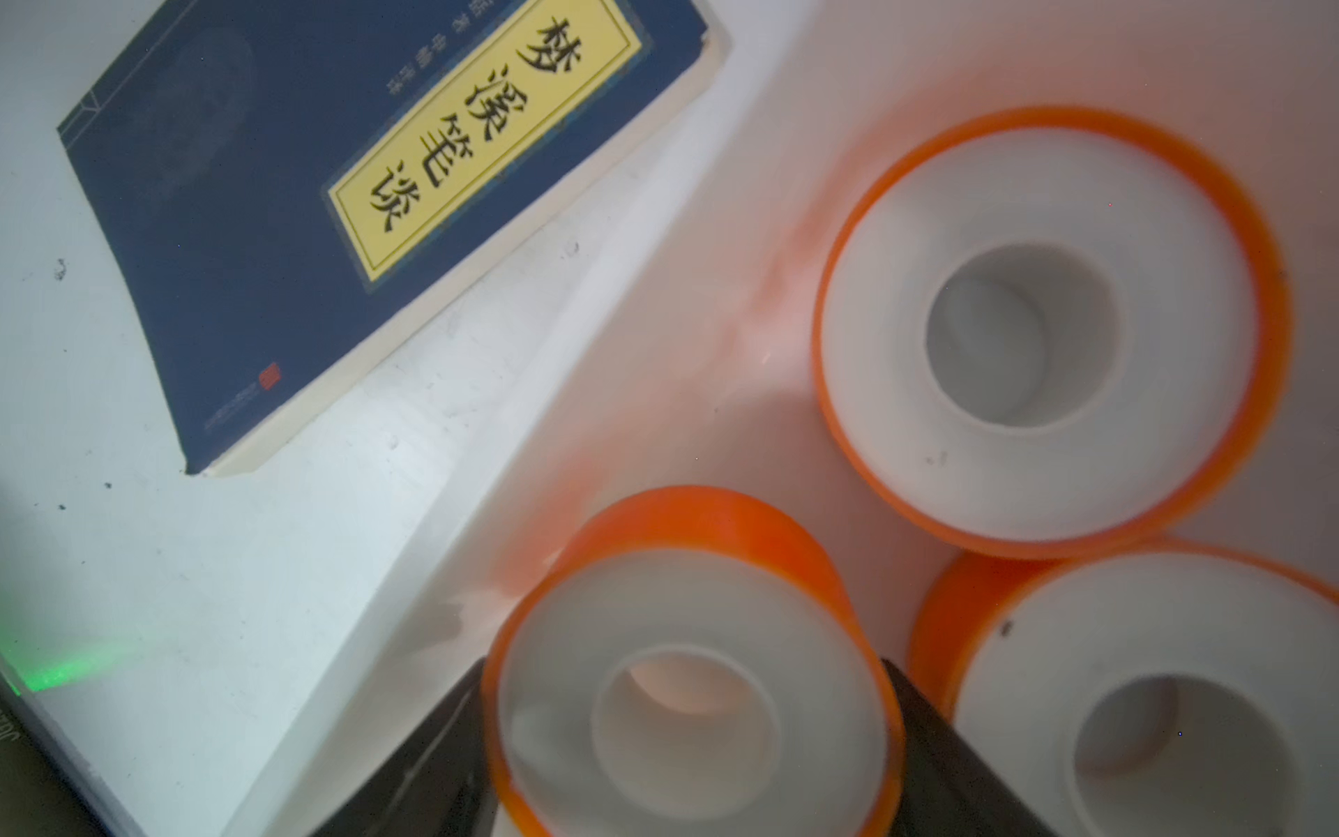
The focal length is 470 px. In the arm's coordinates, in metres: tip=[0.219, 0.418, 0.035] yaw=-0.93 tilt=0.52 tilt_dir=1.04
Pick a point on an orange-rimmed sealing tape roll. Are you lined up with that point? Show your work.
Orange-rimmed sealing tape roll: pixel (1053, 321)
Going straight down, the gripper lands at: (698, 628)
Gap right in the image ≈ 0.074 m
Gap up in the image ≈ 0.069 m
Image right, in the arm's axes = (cos(yaw), sin(yaw)) = (cos(-0.93), sin(-0.93)) = (0.598, -0.802)
Image up, in the arm's axes = (-sin(yaw), cos(yaw)) = (0.802, 0.598)
Move = gap right * image right + gap up * image up = 0.074 * (0.598, -0.802) + 0.069 * (0.802, 0.598) = (0.100, -0.018) m
Target = tip + move = (0.219, 0.418) + (0.100, -0.018) = (0.319, 0.400) m
Distance to move = sqrt(0.100^2 + (-0.018)^2) = 0.102 m
Lined up (within 0.02 m)? 0.102 >= 0.02, so no
